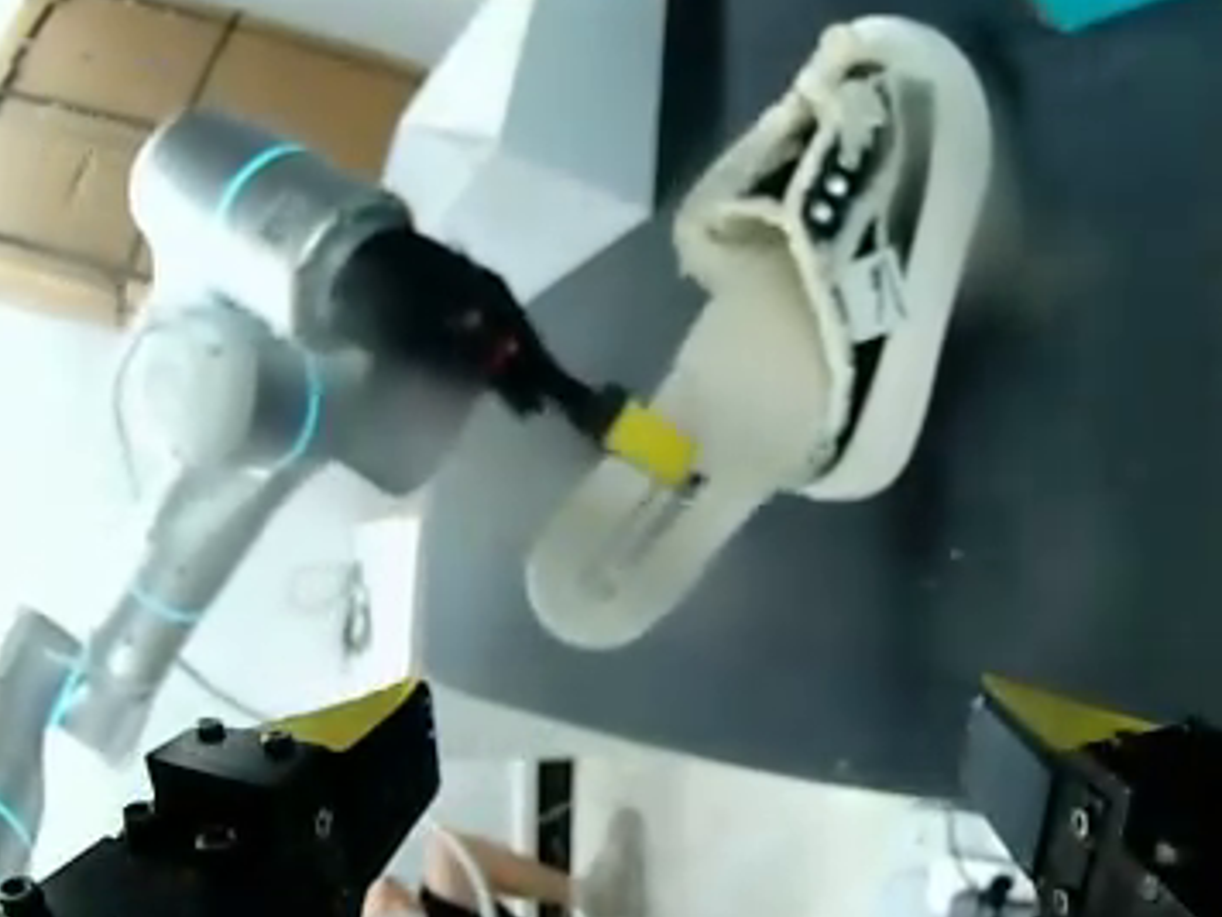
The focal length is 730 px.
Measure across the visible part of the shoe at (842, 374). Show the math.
Actual size ≈ 11.8 cm
Opposite edges: (699, 313), (929, 412)
Size in pixels = √((929 − 699)² + (412 − 313)²) = 250 px
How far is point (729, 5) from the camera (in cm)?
54.4
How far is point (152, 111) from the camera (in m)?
1.14
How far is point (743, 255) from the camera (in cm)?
34.8
